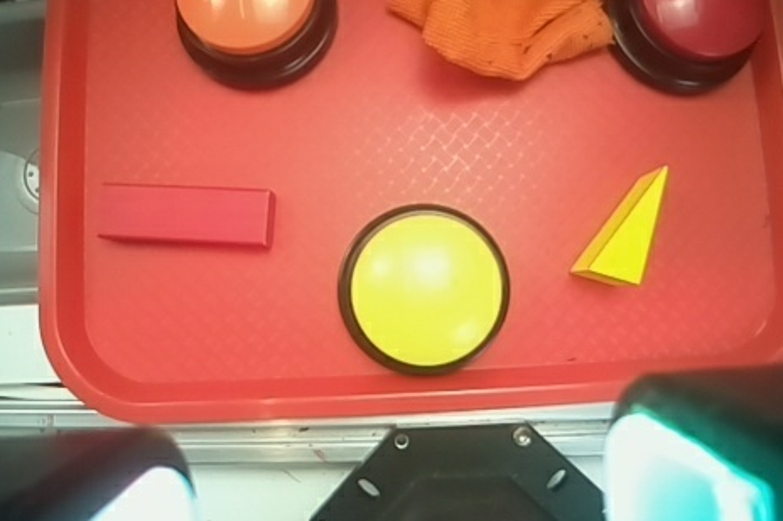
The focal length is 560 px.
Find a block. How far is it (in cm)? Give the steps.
Position in the image: (186, 216)
Edge pixels: (184, 243), (186, 187)
Span in the image = sqrt((186 - 184)^2 + (243 - 187)^2) = 56 px
Physical span ≈ 2.9 cm
Distance = focal length * physical span / span in the image = 560 * 2.9 / 56 = 29.0 cm
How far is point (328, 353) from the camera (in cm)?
28.7
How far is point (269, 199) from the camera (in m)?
0.28
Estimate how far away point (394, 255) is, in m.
0.26
